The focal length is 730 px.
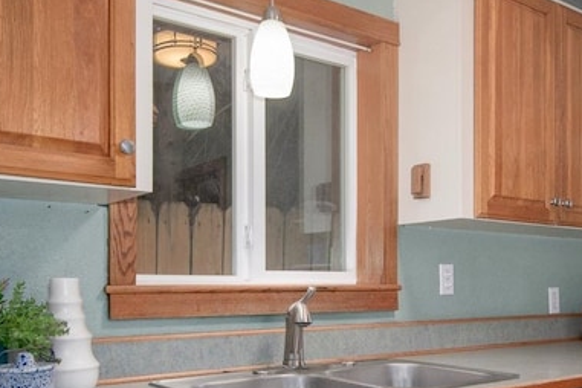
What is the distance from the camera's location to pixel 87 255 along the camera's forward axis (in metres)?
1.94

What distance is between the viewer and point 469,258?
2.80 meters

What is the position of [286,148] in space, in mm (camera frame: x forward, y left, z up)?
(2502, 14, 152)

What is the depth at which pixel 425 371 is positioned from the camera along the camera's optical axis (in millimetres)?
2269

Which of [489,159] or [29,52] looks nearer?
[29,52]

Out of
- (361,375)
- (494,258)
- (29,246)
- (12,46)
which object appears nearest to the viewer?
(12,46)

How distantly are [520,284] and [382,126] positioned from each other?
3.18ft

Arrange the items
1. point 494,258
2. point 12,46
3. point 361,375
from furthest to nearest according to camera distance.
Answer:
point 494,258
point 361,375
point 12,46

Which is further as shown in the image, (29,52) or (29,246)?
(29,246)

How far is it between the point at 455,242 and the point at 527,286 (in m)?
0.48

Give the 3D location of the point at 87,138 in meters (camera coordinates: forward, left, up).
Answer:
(1.62, 0.43, 0.12)

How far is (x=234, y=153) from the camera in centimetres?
235

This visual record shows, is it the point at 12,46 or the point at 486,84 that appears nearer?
the point at 12,46

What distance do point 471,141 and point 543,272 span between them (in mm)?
1002

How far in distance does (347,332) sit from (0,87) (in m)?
1.34

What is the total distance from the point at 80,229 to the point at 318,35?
3.55 feet

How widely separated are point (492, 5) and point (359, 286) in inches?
41.1

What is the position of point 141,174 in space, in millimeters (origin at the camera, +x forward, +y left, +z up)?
(1693, 336, 42)

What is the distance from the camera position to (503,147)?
7.92 feet

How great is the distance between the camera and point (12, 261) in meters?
1.84

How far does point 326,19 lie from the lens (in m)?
2.46

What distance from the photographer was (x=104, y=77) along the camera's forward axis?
164cm

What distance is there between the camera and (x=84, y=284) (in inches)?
76.0
